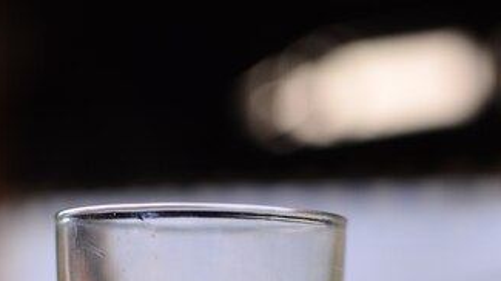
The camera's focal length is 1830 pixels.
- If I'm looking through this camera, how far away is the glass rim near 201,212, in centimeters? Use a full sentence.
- The distance between the lens and the glass rim near 201,212 is 33.7 cm.
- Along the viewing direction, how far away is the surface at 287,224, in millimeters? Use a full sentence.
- The surface at 287,224 appears at a camera distance of 344 mm.
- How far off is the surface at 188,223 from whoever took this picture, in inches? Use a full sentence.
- The estimated depth of the surface at 188,223 from the camera is 13.3 in.
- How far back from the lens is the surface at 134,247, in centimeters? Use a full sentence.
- In this image, the depth of the surface at 134,247 is roughly 34.1 cm.
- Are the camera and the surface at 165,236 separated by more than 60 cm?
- No
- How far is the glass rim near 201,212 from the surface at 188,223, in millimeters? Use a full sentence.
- From the glass rim near 201,212 to the surface at 188,223 it is 3 mm.
